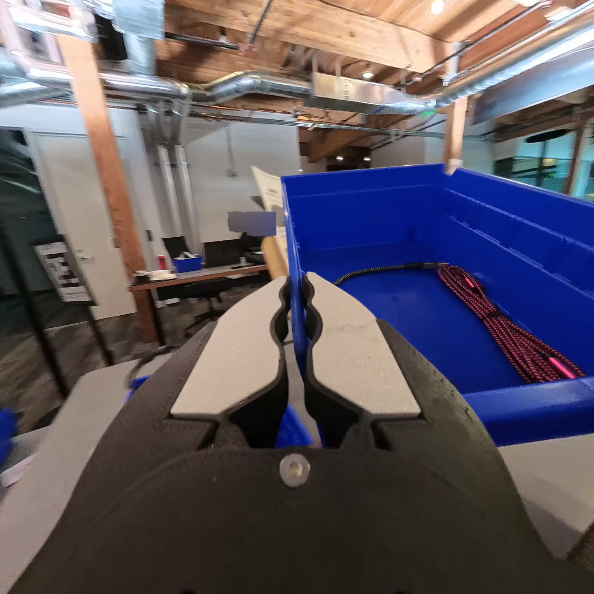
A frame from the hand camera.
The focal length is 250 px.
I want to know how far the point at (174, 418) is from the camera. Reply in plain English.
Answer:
The point at (174, 418) appears at a camera distance of 0.062 meters.
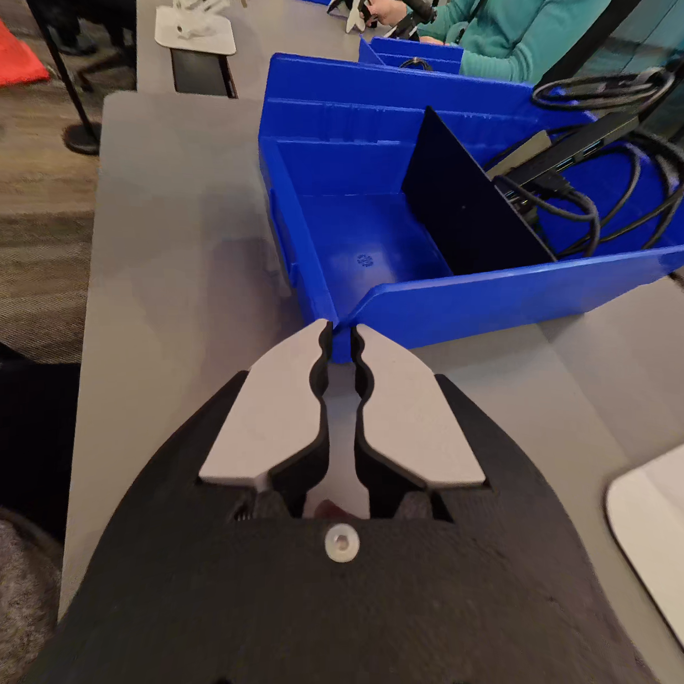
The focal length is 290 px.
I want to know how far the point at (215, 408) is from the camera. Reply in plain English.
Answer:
The point at (215, 408) appears at a camera distance of 0.081 meters.
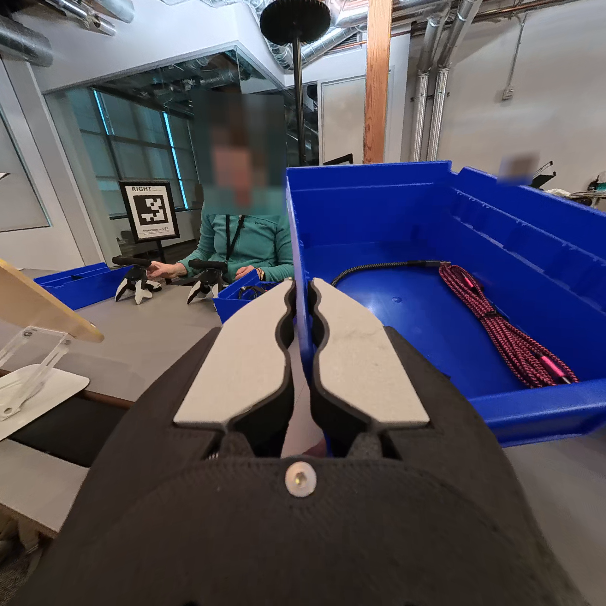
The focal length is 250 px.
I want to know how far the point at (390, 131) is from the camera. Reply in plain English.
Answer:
The point at (390, 131) appears at a camera distance of 3.488 meters.
